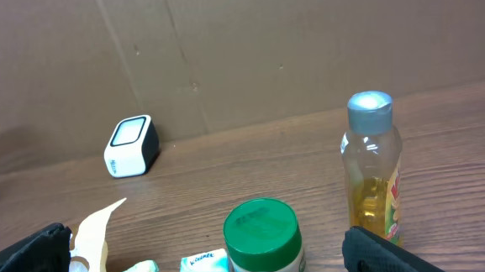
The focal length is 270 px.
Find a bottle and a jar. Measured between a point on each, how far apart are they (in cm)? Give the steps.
Bottle: pixel (371, 143), depth: about 21.0 cm
Jar: pixel (261, 229), depth: about 23.1 cm
Offset in the image plane: about 11.0 cm
Depth offset = 23.1 - 21.0 = 2.1 cm
Straight-line distance = sqrt(offset in the image plane^2 + depth offset^2) = sqrt(11.0^2 + 2.1^2) = 11.2 cm
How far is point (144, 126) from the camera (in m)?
0.587
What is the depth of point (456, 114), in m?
0.440
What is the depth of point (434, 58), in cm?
51.1
